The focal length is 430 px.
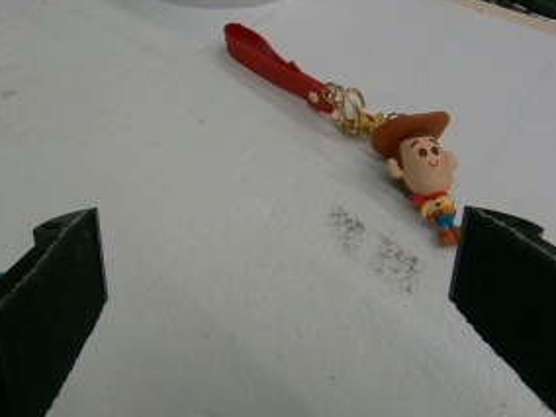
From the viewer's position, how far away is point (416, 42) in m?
0.346

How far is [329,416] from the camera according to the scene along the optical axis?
152 mm

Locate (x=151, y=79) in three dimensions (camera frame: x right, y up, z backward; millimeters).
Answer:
(-84, 86, -277)

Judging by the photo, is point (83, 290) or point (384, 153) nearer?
point (83, 290)

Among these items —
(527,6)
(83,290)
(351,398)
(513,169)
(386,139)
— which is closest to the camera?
(83,290)

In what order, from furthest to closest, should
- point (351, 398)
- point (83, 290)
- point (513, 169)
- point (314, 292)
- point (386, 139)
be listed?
point (513, 169), point (386, 139), point (314, 292), point (351, 398), point (83, 290)

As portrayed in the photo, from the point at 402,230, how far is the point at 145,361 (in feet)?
0.436

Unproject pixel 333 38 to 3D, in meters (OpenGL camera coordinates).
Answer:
(0.042, 0.132, -0.337)

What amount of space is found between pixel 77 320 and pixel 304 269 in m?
0.123

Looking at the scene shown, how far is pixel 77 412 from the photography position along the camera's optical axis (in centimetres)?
14.1

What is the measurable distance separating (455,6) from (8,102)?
37.4 cm

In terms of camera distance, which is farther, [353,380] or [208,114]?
[208,114]

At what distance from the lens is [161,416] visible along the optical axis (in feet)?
0.473

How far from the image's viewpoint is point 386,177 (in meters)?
0.237

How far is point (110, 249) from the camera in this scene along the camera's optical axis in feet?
0.613

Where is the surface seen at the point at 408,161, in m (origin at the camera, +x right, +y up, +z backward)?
(0.064, 0.023, -0.220)

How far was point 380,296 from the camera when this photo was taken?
188mm

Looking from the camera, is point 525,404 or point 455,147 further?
point 455,147

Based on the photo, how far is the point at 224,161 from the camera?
232mm

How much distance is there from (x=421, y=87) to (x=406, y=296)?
17.1cm

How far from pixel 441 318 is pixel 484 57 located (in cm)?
23.8

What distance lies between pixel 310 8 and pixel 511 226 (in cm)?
33.0

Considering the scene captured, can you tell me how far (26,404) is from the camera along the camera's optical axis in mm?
62
